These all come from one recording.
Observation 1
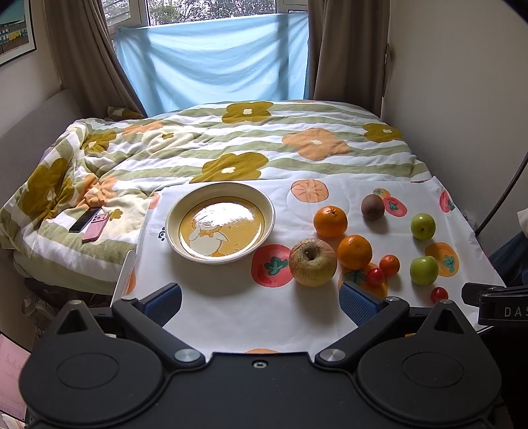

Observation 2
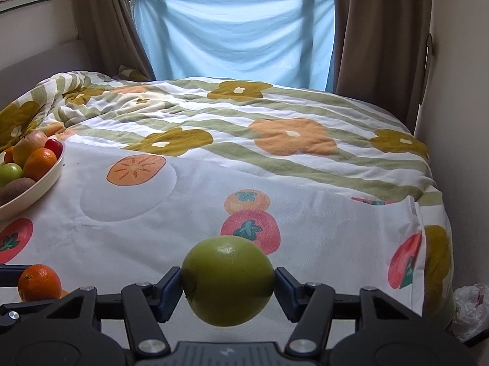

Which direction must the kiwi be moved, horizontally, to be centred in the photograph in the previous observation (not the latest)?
left
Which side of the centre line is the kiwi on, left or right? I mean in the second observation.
left
